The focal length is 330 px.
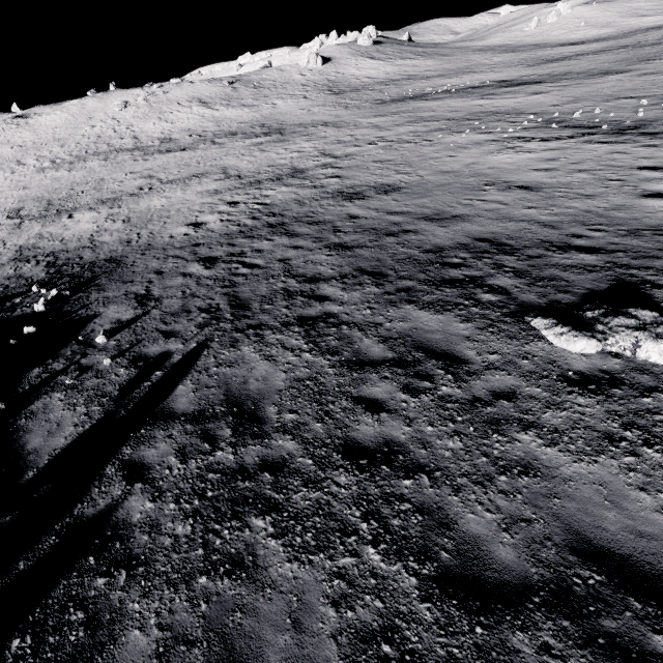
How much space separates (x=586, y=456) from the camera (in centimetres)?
473

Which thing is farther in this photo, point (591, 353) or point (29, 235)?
point (29, 235)

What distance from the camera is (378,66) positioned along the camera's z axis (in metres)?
58.7

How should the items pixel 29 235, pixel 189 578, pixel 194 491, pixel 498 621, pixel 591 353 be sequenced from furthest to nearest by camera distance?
pixel 29 235 → pixel 591 353 → pixel 194 491 → pixel 189 578 → pixel 498 621

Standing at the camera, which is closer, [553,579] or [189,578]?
[553,579]

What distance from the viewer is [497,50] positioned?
209 feet

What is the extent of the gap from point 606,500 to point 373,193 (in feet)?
50.7

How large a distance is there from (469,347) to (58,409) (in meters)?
8.62

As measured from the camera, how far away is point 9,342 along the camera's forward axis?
31.5ft

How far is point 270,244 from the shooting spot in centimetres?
1319

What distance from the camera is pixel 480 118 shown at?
2552 cm

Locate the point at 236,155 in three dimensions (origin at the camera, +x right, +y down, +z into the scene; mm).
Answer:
(-8140, -15080, 28469)

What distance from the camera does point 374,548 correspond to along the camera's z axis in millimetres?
4113

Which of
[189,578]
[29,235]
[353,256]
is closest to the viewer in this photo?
[189,578]

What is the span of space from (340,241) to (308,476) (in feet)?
30.5

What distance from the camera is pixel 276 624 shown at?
11.8 ft

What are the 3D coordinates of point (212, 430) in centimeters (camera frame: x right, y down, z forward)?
(-214, 178, 597)

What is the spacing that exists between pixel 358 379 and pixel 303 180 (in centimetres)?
1720

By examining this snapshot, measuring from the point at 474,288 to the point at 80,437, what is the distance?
9324 mm

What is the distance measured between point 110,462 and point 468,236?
1153 centimetres

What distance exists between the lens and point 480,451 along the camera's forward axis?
5.04 m

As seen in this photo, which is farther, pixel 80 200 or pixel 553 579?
pixel 80 200

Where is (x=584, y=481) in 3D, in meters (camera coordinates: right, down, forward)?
(3.41, 2.02, 4.46)
